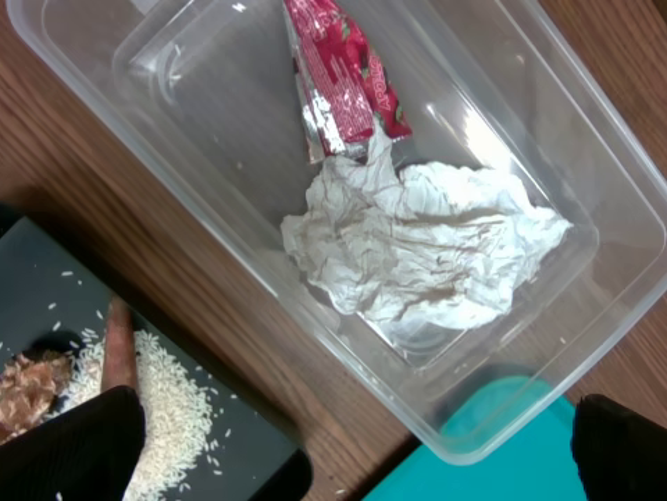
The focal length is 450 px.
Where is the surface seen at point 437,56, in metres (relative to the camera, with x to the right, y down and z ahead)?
(0.072, -0.134, 0.308)

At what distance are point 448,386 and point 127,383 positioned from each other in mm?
222

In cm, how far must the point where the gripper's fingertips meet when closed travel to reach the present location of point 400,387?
25.0

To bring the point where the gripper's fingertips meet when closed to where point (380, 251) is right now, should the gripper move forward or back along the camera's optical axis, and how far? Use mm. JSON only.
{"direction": "forward", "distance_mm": 193}

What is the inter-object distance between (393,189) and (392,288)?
63 mm

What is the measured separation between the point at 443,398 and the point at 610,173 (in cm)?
19.2

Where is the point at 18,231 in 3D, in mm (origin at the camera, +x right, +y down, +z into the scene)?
(-204, -12, 303)

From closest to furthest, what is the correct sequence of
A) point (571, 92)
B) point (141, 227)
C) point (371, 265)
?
point (571, 92) < point (371, 265) < point (141, 227)

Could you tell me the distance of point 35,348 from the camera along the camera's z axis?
0.31 m

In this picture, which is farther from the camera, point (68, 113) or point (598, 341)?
point (68, 113)

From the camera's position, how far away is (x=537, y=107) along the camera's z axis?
1.020 feet

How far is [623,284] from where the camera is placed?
1.095ft

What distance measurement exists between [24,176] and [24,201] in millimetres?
16

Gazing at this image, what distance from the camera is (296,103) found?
30.4 centimetres

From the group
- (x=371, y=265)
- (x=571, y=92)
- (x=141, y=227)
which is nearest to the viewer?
(x=571, y=92)

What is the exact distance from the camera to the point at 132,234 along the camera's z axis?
0.31m

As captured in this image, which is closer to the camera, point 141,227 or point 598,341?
point 598,341

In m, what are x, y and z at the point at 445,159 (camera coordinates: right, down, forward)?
(0.080, -0.064, 0.316)

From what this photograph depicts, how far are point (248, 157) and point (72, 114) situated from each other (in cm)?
11.4

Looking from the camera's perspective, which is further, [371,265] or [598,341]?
[371,265]

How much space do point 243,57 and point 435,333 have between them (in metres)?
0.23

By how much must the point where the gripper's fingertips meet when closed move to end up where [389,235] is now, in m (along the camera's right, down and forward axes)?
(0.031, -0.043, 0.194)

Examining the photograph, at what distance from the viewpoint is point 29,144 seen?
301mm

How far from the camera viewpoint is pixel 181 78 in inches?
11.70

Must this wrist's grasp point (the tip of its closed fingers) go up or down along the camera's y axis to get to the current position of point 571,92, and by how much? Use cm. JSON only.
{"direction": "up", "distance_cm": 11.6}

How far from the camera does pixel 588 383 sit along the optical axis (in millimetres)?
349

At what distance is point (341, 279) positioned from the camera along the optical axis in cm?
28.2
